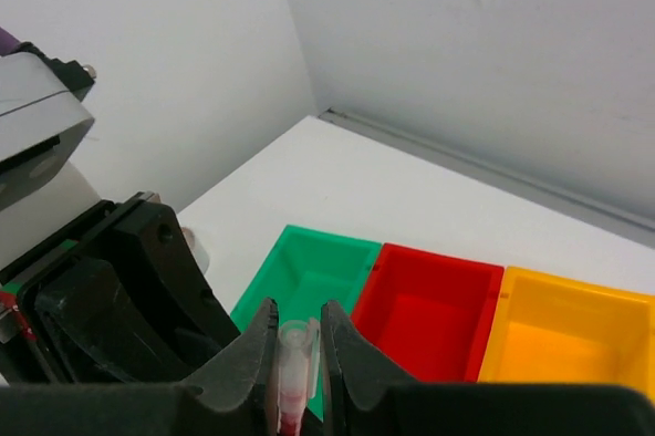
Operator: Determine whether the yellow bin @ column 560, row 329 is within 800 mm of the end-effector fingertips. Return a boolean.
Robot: True
